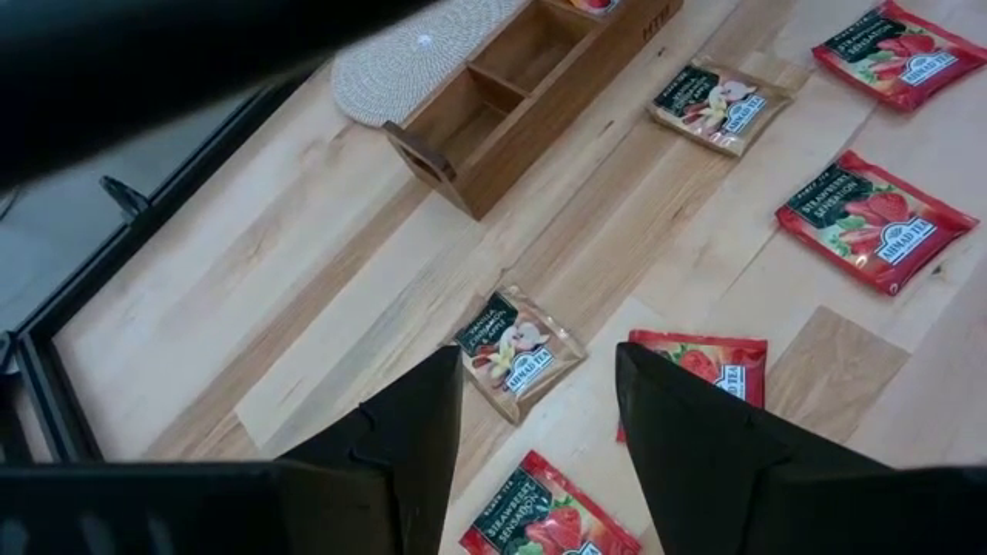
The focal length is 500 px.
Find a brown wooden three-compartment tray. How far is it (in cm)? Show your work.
Pixel: (509, 100)
Edge pixels: (494, 33), (576, 114)
Size in the image = sqrt((576 - 494)^2 + (114 - 33)^2) = 115 px
True size ≈ 8.9 cm
Depth = focal length * true size / size in the image = 500 * 8.9 / 115 = 38.7 cm
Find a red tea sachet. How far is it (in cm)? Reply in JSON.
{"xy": [861, 216], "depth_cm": 28.5}
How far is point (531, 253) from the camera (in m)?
0.35
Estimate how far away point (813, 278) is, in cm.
28.4
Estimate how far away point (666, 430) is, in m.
0.08
